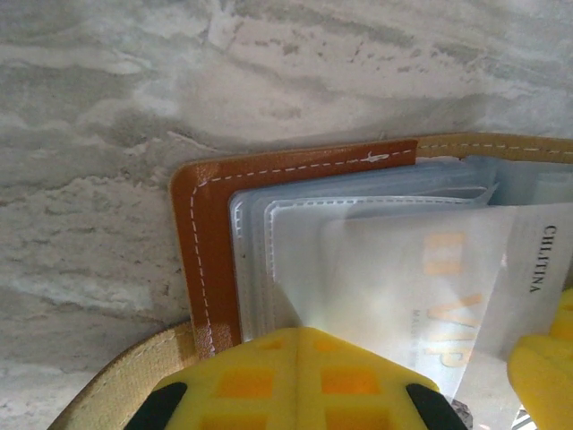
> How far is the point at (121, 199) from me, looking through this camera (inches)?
2.7 in
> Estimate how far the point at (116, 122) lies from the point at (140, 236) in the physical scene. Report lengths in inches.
0.9 in
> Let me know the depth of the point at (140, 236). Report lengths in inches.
2.9 in
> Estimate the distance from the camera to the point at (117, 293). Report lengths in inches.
3.1 in
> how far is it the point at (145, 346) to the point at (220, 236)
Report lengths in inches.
1.4 in
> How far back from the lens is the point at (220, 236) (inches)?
3.0 in
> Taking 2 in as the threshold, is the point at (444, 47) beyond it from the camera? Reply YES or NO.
YES
